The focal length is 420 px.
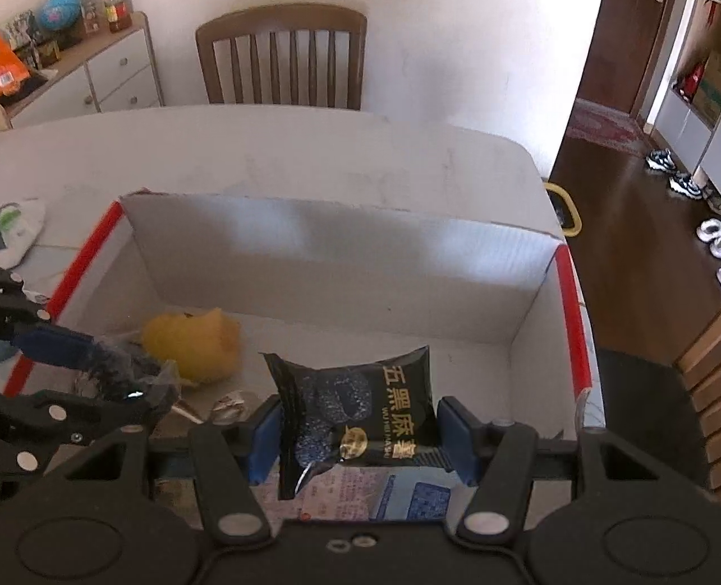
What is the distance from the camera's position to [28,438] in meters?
0.093

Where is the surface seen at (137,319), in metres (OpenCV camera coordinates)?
(-0.157, 0.018, 0.265)

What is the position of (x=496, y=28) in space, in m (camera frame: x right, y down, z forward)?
(0.347, -0.689, 0.887)

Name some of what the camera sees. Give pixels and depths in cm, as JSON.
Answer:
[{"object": "black snack packet", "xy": [352, 412], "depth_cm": 12.9}, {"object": "white cardboard box", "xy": [352, 260], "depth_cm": 25.3}]

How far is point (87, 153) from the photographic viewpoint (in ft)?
1.566

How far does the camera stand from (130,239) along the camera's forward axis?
24.6 cm

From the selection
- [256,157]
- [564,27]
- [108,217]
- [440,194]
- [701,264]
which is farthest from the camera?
[701,264]

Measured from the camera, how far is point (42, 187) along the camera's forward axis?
435 mm

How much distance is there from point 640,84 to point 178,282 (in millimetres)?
3076

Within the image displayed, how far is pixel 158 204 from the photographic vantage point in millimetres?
231

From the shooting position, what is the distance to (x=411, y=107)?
1115 millimetres

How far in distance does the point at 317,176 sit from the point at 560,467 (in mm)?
385

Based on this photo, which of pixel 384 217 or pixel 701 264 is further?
pixel 701 264

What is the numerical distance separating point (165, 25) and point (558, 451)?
1.375 meters

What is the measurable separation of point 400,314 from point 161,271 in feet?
0.561

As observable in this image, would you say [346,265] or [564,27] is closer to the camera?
[346,265]

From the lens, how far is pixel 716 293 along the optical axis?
4.339ft

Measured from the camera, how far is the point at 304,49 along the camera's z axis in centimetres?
98.3
